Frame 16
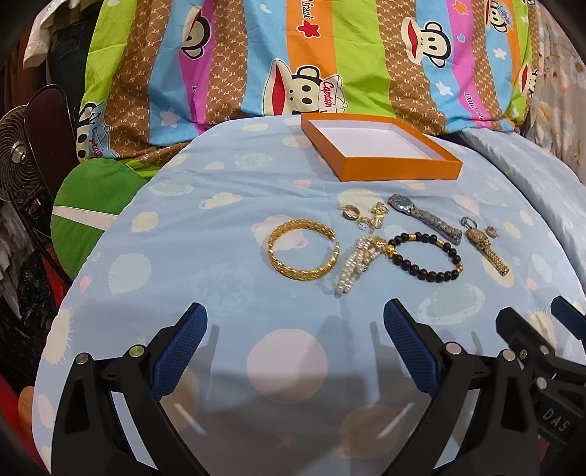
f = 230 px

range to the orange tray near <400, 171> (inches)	9.9
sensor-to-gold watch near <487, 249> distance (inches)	6.7
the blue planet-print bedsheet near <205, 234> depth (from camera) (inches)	7.7
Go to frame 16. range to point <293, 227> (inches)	7.9
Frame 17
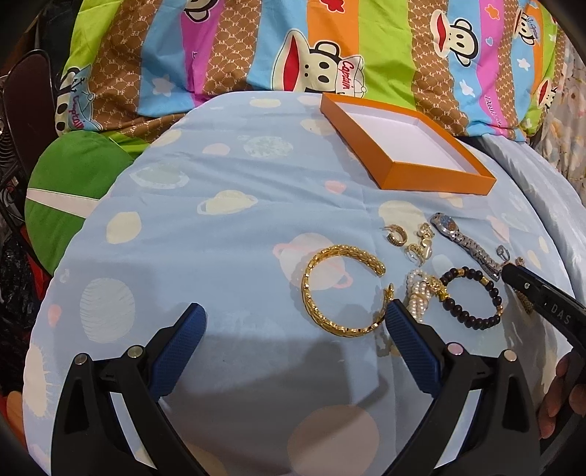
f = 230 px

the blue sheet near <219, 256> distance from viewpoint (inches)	5.5
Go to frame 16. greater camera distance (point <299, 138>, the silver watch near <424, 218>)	point <299, 138>
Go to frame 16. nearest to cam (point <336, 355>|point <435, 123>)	point <336, 355>
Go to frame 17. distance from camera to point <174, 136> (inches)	9.2
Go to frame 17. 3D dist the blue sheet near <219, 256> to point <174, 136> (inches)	7.7
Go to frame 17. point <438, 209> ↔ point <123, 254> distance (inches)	10.9
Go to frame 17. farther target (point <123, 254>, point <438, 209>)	point <438, 209>
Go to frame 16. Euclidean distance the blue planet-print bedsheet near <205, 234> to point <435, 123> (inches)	23.7
